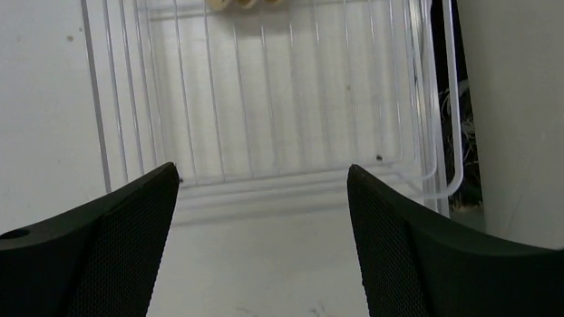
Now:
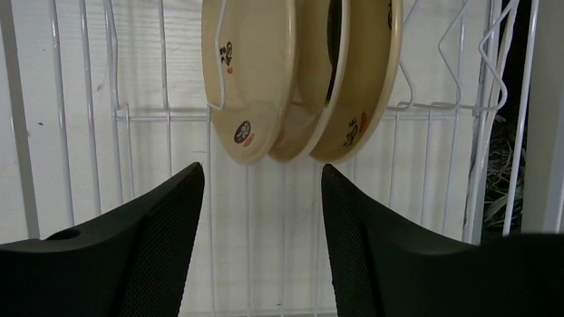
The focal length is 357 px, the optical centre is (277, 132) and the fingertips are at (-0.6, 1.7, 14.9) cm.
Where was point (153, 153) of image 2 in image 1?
[167, 44]
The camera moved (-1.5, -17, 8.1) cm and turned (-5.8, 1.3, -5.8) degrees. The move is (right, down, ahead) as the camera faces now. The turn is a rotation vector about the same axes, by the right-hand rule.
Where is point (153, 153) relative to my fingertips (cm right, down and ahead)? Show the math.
In image 1: (167, 44)
Lens distortion: small
Corrected for the turn = (167, 44) rotated by (5.8, -1.3, 5.8) degrees = (166, -8)
Disparity in y = -8 - 153 = -161 px
Pixels from centre = -8 - 132 = -140 px
Depth = (focal length * move down - pixels from centre * move ahead) / disparity = (357 * (-17) - (-140) * 8.1) / (-161) = (-6069 - (-1134)) / (-161) = -4935 / (-161) = 30.7 cm
Right of the camera = (x - centre x) * depth / focal length = (153 - 277) * 30.7 / 357 = -10.7 cm
Down from the camera = (y - centre y) * depth / focal length = (153 - 132) * 30.7 / 357 = 1.8 cm
Offset = (right, down, depth) - fingertips = (-10.7, 1.8, 30.7) - (-0.6, 1.7, 14.9) = (-10.1, 0.1, 15.8) cm
If I closed now, would that point be between the fingertips? no
